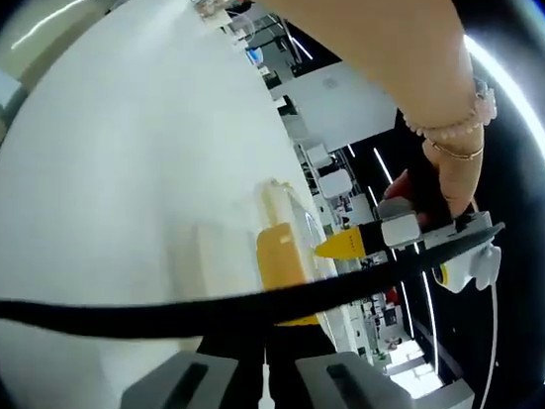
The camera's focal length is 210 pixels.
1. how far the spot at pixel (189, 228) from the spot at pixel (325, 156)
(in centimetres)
275 cm
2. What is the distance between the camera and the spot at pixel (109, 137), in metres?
0.10 m
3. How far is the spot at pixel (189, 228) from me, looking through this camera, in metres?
0.15 m
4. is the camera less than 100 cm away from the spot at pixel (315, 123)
No
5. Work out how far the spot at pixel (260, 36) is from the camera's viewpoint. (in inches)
163 in
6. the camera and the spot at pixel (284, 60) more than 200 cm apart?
Yes
